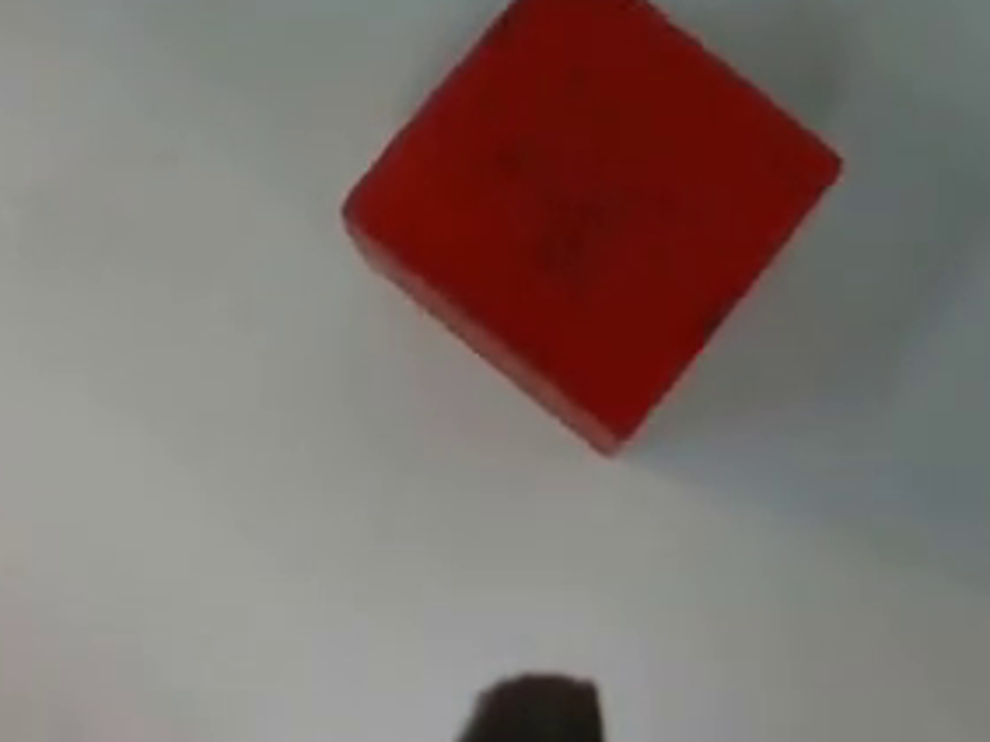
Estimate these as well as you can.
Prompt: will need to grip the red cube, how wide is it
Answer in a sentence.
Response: From the image, the width of the red cube is estimated at 0.050 m.

